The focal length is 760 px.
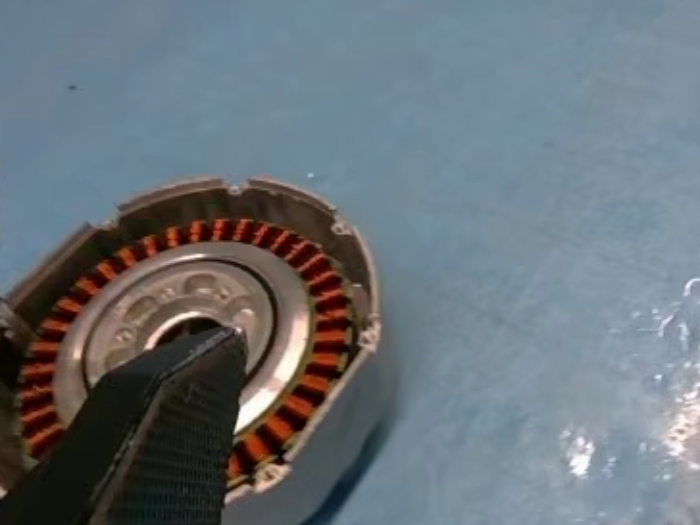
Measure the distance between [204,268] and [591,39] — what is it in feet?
0.622

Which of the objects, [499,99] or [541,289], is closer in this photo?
[541,289]

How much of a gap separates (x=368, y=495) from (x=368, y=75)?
0.562ft

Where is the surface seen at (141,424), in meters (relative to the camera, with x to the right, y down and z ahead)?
(-0.020, 0.016, 0.076)

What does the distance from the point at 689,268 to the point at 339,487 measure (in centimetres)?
12.0

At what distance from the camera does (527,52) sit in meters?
0.295

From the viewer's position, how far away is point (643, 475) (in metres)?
0.182

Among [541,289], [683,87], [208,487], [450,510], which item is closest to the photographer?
[208,487]

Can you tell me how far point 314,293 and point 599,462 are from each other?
0.083 metres

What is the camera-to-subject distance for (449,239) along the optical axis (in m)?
0.241

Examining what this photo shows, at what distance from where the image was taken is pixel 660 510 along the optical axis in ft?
0.577

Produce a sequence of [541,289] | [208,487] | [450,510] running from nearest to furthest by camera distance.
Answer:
1. [208,487]
2. [450,510]
3. [541,289]

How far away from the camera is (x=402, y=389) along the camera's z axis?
20.8cm

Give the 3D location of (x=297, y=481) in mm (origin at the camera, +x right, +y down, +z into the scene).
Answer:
(-11, 47, 167)

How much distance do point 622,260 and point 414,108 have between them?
0.101m

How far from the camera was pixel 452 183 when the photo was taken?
0.257m

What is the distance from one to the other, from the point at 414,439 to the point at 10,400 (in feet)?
0.318

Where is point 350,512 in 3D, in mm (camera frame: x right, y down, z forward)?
(1, 62, 191)

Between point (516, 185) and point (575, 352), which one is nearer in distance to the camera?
point (575, 352)

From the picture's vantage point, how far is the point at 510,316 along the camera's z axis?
220 mm

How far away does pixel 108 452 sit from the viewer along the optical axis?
0.238 ft

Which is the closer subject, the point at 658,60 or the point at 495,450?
the point at 495,450

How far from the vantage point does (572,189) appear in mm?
247
